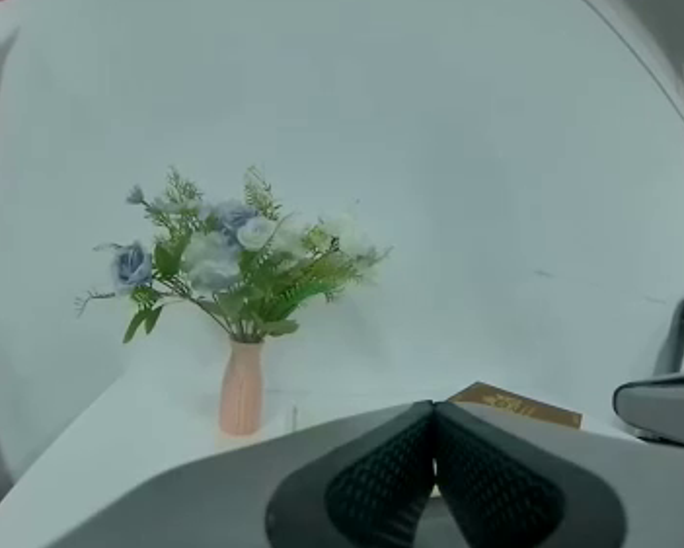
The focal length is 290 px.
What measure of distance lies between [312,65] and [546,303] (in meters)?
0.790

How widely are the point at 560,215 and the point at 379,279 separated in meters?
0.548

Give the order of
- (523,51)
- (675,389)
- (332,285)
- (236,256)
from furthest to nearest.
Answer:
(523,51)
(332,285)
(236,256)
(675,389)

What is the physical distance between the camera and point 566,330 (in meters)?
0.678

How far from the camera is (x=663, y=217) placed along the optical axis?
30.79 inches

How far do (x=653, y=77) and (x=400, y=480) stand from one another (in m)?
1.922

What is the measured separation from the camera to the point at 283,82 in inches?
19.61

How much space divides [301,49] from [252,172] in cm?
32.5

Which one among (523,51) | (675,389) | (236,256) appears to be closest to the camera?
(675,389)

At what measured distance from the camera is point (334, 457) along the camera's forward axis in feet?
0.236

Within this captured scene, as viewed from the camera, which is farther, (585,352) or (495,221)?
(585,352)

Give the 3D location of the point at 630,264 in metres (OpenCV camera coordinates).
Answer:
(1.027, -0.018, 0.735)

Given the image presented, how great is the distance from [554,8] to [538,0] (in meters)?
0.083

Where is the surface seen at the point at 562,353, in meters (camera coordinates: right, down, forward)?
(0.619, 0.250, 0.683)

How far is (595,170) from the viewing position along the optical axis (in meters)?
0.663

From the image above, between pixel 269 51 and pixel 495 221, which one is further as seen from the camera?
pixel 495 221

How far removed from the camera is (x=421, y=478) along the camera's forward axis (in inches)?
3.60

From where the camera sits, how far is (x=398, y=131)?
544 mm

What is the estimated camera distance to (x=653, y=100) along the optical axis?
0.734 m

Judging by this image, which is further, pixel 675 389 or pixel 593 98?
pixel 593 98

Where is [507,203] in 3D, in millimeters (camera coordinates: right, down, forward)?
(384, -167, 605)

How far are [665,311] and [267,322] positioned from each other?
1.622m

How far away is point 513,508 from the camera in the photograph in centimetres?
5.6
